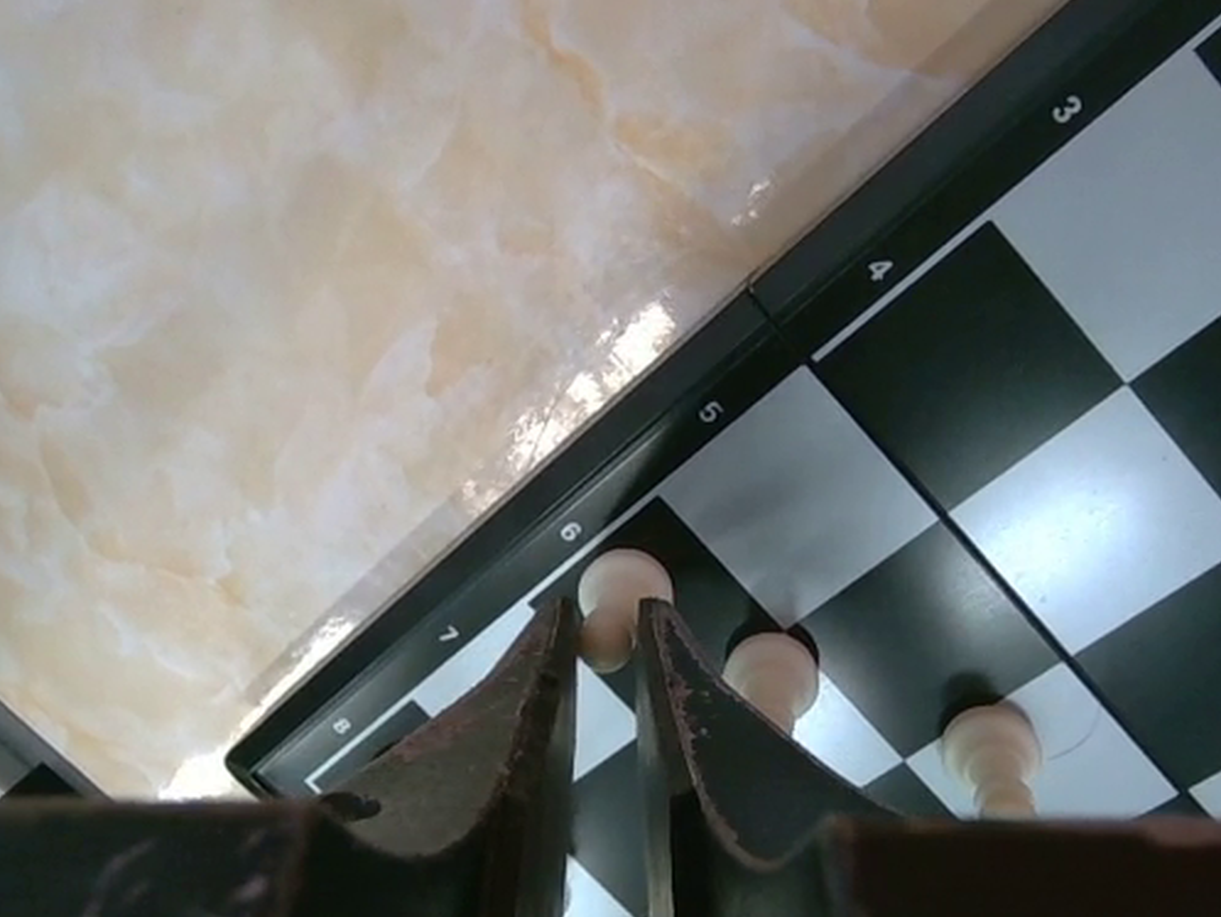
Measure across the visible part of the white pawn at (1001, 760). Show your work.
Actual size: about 1.5 cm
Endpoints: (945, 760), (1040, 760)
Size in the image = 1040 - 945 = 95 px
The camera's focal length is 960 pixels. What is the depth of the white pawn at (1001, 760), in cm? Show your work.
Distance = focal length * actual size / size in the image = 960 * 1.5 / 95 = 15.2 cm
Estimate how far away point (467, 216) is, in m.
0.16
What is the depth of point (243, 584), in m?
0.20
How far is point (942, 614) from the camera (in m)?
0.15
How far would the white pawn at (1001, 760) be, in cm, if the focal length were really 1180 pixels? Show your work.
Distance = focal length * actual size / size in the image = 1180 * 1.5 / 95 = 18.6 cm
